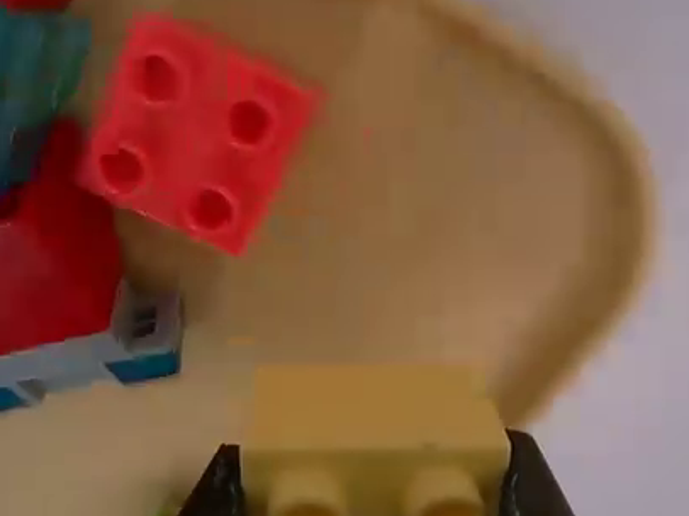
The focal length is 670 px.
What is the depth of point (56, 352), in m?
0.123
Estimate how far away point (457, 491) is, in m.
0.074
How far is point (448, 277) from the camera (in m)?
0.136
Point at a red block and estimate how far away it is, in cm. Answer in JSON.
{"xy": [201, 124], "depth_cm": 11.0}
